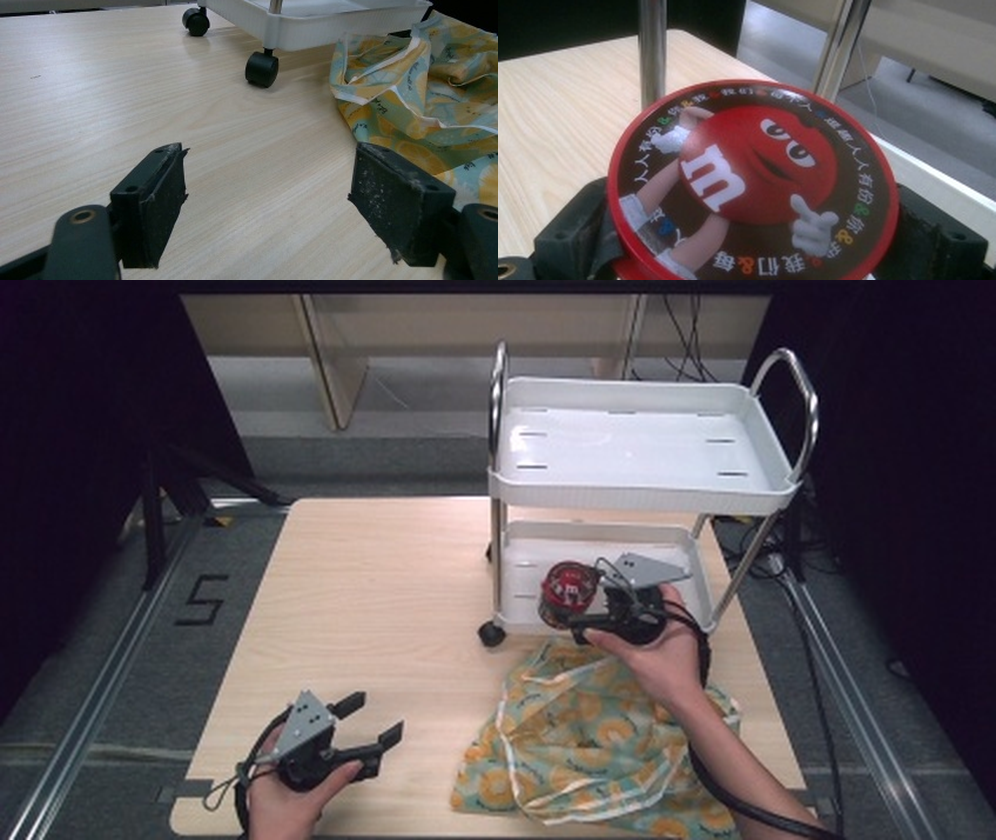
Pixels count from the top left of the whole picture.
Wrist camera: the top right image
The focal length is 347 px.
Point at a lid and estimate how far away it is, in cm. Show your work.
Pixel: (753, 191)
Edges: (610, 196), (894, 196)
Size in pixels = 894 - 610 = 284 px
Actual size ≈ 6.4 cm
Depth = focal length · actual size / size in pixels = 347 · 6.4 / 284 = 7.8 cm
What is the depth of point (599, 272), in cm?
7.2
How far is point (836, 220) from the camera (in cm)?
7.3
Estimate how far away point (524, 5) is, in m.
0.534
